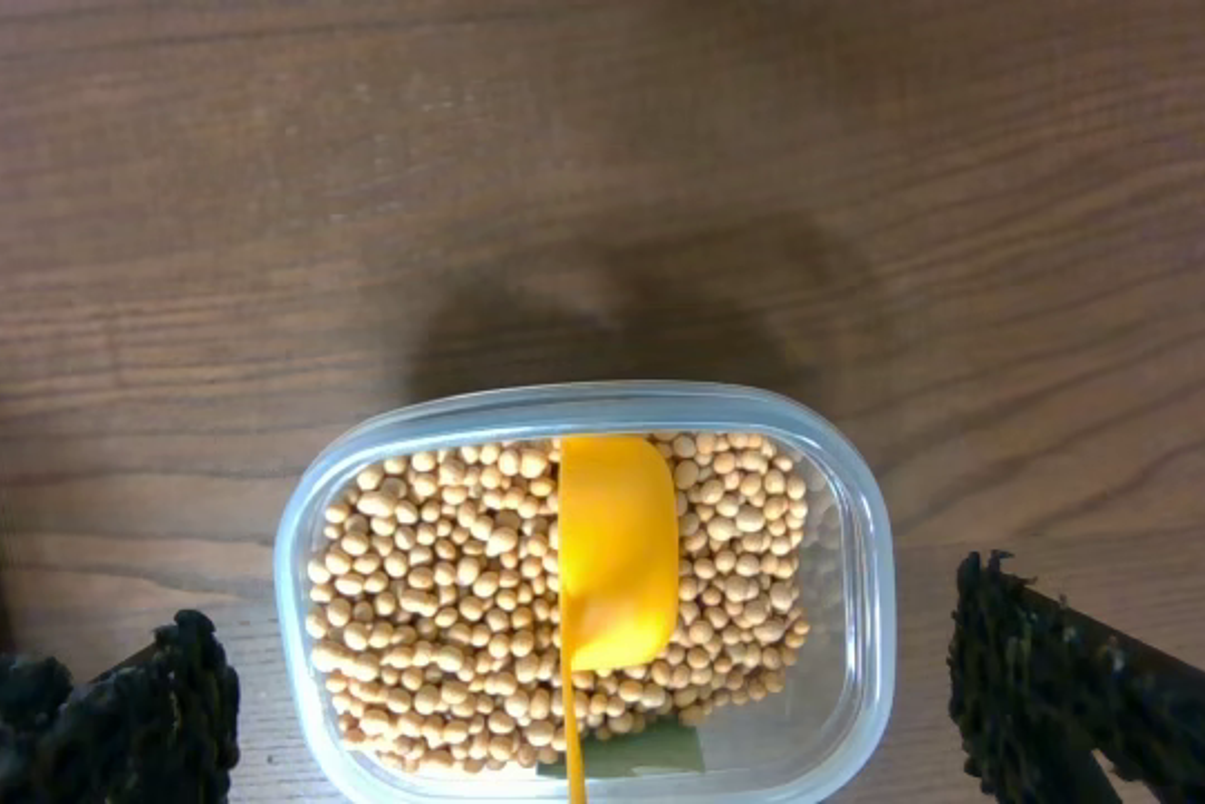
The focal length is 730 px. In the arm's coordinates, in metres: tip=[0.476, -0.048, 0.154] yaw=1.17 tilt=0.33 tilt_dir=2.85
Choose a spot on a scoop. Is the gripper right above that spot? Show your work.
Scoop: pixel (619, 548)
Spot straight below the gripper: (579, 490)
Gap right in the image ~ 0.011 m
Gap up in the image ~ -0.015 m
Image right, in the arm's axes = (cos(yaw), sin(yaw)) = (cos(1.17), sin(1.17)) = (0.390, 0.921)
Image up, in the arm's axes = (-sin(yaw), cos(yaw)) = (-0.921, 0.390)
Move = gap right * image right + gap up * image up = 0.011 * (0.390, 0.921) + (-0.015) * (-0.921, 0.390) = (0.018, 0.004) m
Goal = tip + move = (0.476, -0.048) + (0.018, 0.004) = (0.494, -0.044) m
Distance to move = sqrt(0.018**2 + 0.004**2) = 0.018 m
Lined up (within 0.02 m)? 0.018 < 0.02, so yes
